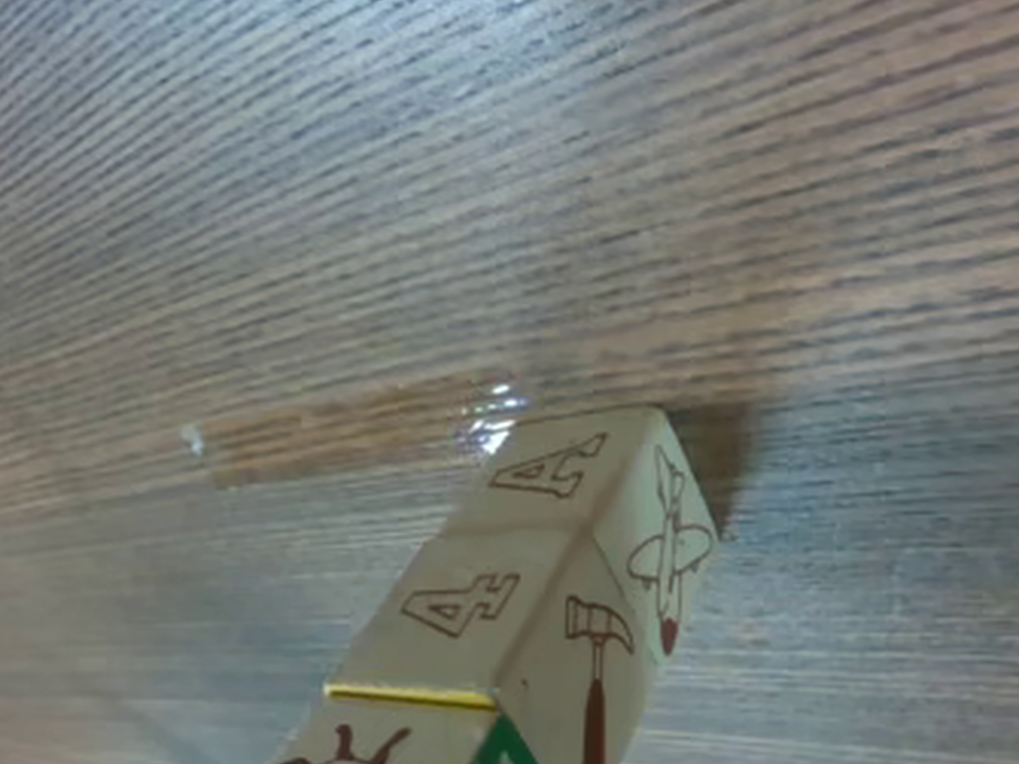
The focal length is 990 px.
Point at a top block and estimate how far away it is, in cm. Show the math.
Position in the image: (588, 470)
Opposite edges: (506, 445), (708, 564)
Span in pixels = √((708 - 506)² + (564 - 445)²) = 234 px
Real span ≈ 3.8 cm
Distance from the camera = focal length · real span / span in pixels = 990 · 3.8 / 234 = 16.1 cm
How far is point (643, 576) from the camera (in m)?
0.145
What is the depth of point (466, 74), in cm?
13.3
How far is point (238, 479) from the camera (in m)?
0.221
